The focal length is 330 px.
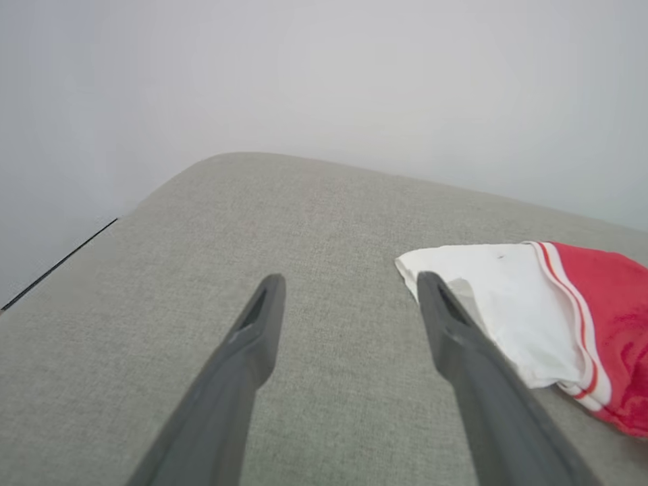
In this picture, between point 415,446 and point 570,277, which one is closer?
point 415,446

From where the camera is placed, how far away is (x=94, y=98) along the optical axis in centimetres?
60.2

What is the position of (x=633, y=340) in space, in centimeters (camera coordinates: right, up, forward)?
(19.8, -6.3, 19.1)

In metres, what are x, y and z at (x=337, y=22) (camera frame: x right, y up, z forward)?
(0.019, 0.310, 0.449)

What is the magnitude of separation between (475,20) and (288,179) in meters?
0.334

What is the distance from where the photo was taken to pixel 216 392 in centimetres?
6.9

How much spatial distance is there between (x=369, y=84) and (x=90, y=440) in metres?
0.502

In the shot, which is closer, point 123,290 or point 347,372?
point 347,372

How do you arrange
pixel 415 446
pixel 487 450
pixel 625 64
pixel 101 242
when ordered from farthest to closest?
pixel 625 64
pixel 101 242
pixel 415 446
pixel 487 450

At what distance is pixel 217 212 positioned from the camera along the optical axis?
1.054ft

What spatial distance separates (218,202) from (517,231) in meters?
0.285

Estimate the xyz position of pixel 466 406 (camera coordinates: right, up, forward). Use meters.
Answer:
(0.030, -0.035, 0.068)

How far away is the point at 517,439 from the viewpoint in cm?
5.4

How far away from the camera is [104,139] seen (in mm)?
653

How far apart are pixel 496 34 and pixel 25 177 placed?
795 mm

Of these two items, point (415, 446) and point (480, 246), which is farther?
point (480, 246)

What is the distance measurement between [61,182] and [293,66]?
1.635 ft

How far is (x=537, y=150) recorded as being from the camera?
497mm

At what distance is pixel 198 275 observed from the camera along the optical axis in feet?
0.842

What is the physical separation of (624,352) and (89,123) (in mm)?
826

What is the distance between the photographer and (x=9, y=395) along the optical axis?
190 mm

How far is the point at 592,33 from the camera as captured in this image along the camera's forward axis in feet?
1.273

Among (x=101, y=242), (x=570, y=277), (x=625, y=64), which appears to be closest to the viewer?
(x=570, y=277)
